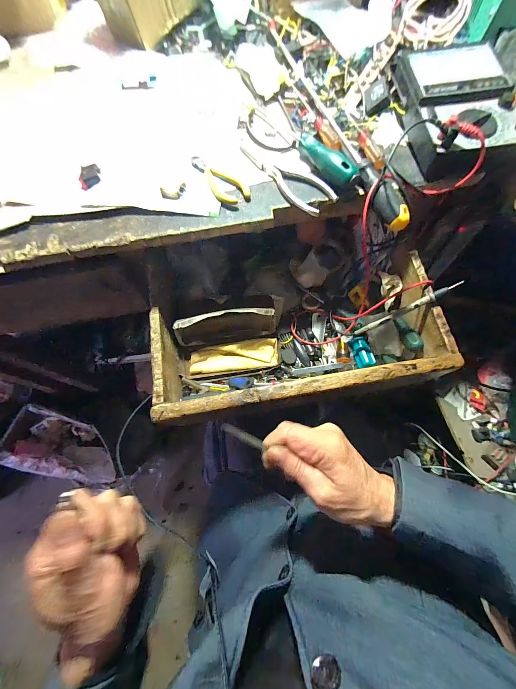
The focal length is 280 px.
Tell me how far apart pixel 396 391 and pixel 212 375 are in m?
0.63

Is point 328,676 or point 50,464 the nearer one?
point 328,676

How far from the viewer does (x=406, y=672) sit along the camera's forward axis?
171 millimetres

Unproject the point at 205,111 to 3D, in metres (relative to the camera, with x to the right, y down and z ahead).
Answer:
(-0.075, -0.332, 0.401)

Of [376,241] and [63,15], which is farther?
[63,15]

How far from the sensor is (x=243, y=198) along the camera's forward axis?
345 mm

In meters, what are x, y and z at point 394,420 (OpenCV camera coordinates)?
(0.407, 0.228, 0.840)

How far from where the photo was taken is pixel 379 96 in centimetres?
37.8

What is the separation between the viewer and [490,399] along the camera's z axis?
582mm

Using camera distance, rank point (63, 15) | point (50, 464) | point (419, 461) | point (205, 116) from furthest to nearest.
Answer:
point (50, 464)
point (419, 461)
point (63, 15)
point (205, 116)

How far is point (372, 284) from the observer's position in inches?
17.54

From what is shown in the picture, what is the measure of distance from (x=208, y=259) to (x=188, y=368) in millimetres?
179

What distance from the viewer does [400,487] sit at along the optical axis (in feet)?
0.90

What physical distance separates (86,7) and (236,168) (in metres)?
0.50

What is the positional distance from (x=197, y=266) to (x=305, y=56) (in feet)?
1.14

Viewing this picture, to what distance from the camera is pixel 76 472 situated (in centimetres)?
87.6

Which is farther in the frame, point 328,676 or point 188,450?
point 188,450

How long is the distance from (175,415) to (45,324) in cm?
73.1

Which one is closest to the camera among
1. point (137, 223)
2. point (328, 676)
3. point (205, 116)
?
point (328, 676)

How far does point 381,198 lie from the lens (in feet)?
1.03

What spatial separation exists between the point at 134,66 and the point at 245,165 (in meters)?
0.30

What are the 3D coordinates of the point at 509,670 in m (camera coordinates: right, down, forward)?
(0.158, 0.204, 0.176)

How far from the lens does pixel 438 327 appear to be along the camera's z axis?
1.219 ft
